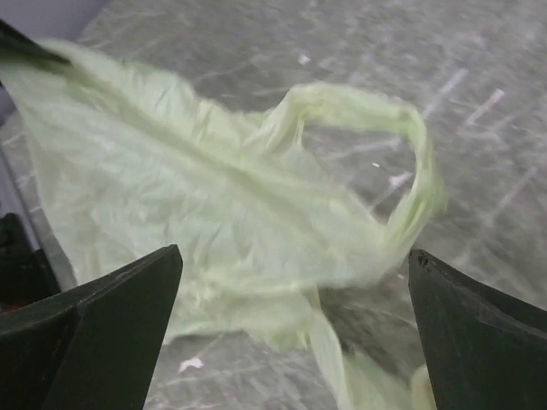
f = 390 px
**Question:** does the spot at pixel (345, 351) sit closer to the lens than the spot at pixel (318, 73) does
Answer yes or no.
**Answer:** Yes.

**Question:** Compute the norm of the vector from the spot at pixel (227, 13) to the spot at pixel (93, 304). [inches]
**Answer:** Approx. 19.1 in.

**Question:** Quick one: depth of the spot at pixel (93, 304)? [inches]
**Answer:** Approx. 3.7 in.

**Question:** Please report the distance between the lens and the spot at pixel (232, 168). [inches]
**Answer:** Approx. 10.4 in.

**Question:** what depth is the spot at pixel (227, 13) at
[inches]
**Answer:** Approx. 19.7 in.

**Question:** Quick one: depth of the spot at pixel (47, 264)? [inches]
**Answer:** Approx. 22.1 in.

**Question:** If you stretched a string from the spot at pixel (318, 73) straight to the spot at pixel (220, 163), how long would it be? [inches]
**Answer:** Approx. 8.5 in.

